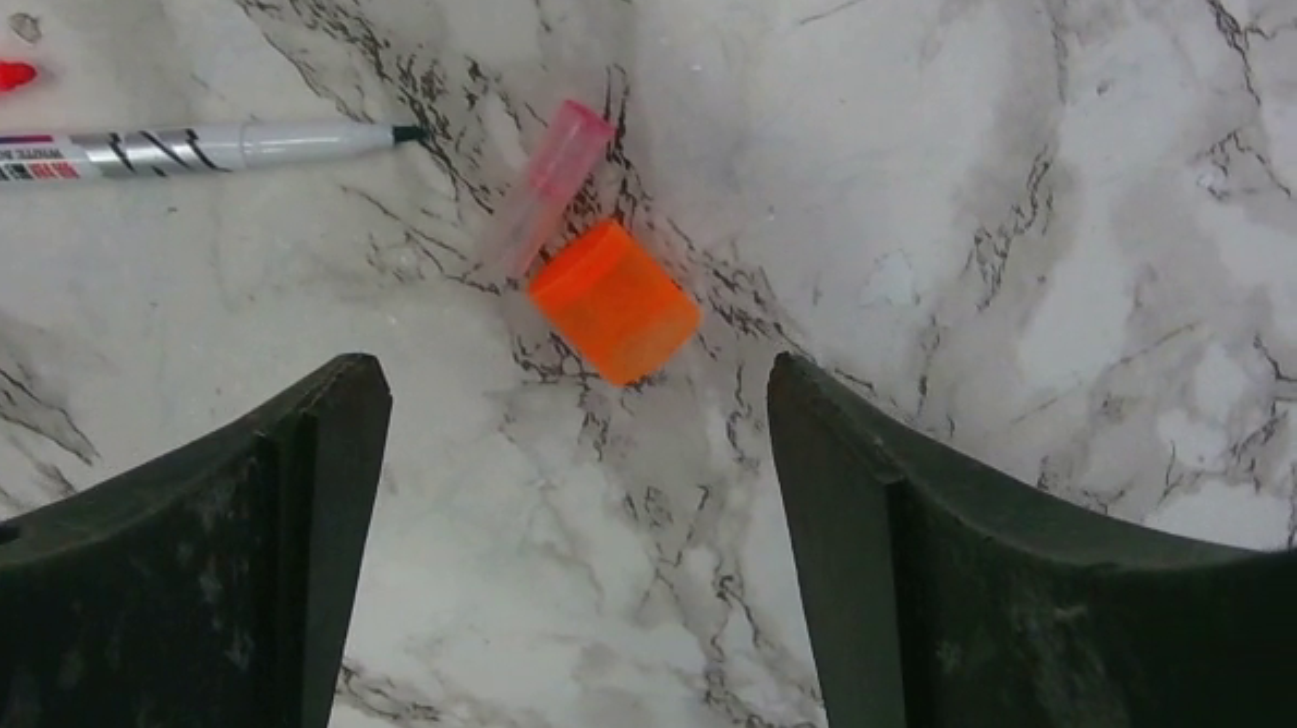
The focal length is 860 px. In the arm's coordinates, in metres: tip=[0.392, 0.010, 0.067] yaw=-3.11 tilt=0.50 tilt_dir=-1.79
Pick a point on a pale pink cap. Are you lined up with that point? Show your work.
Pale pink cap: at (546, 186)
Going straight down, the gripper lands at: (555, 285)
Gap right in the picture ≈ 0.000 m
Gap up in the picture ≈ 0.019 m
Picture right, in the arm's axes = (cos(yaw), sin(yaw)) = (cos(-3.11), sin(-3.11)) = (-1.000, -0.032)
Picture up, in the arm's axes = (-sin(yaw), cos(yaw)) = (0.032, -1.000)
Move = gap right * picture right + gap up * picture up = 0.000 * (-1.000, -0.032) + 0.019 * (0.032, -1.000) = (0.001, -0.019) m
New position = tip + move = (0.392, 0.010) + (0.001, -0.019) = (0.393, -0.009) m
Distance to move = sqrt(0.001^2 + (-0.019)^2) = 0.019 m
Lined up (within 0.02 m)? 0.019 < 0.02, so yes
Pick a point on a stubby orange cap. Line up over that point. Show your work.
Stubby orange cap: at (613, 301)
Going straight down, the gripper lands at: (555, 285)
Gap right in the picture ≈ 0.012 m
Gap up in the picture ≈ -0.003 m
Picture right, in the arm's axes = (cos(yaw), sin(yaw)) = (cos(-3.11), sin(-3.11)) = (-1.000, -0.032)
Picture up, in the arm's axes = (-sin(yaw), cos(yaw)) = (0.032, -1.000)
Move = gap right * picture right + gap up * picture up = 0.012 * (-1.000, -0.032) + (-0.003) * (0.032, -1.000) = (-0.012, 0.003) m
New position = tip + move = (0.392, 0.010) + (-0.012, 0.003) = (0.380, 0.013) m
Distance to move = sqrt((-0.012)^2 + 0.003^2) = 0.012 m
Already lined up (within 0.02 m)? 0.012 < 0.02, so yes
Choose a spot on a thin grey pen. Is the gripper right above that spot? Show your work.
Thin grey pen: at (142, 149)
Going straight down, the gripper lands at: (555, 285)
Gap right in the picture ≈ -0.080 m
Gap up in the picture ≈ 0.035 m
Picture right, in the arm's axes = (cos(yaw), sin(yaw)) = (cos(-3.11), sin(-3.11)) = (-1.000, -0.032)
Picture up, in the arm's axes = (-sin(yaw), cos(yaw)) = (0.032, -1.000)
Move = gap right * picture right + gap up * picture up = -0.080 * (-1.000, -0.032) + 0.035 * (0.032, -1.000) = (0.081, -0.032) m
New position = tip + move = (0.392, 0.010) + (0.081, -0.032) = (0.473, -0.022) m
Distance to move = sqrt(0.081^2 + (-0.032)^2) = 0.087 m
Lined up (within 0.02 m)? 0.087 >= 0.02, so no
